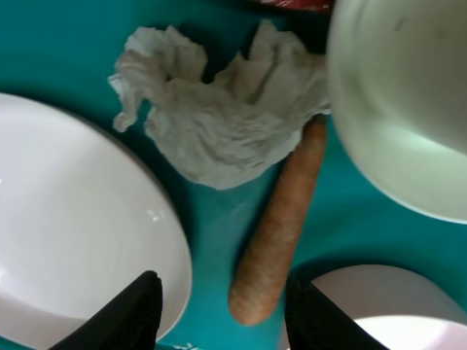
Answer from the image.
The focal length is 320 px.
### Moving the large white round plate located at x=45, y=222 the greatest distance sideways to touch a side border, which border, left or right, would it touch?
right

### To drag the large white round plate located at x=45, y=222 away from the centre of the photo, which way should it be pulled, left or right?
left

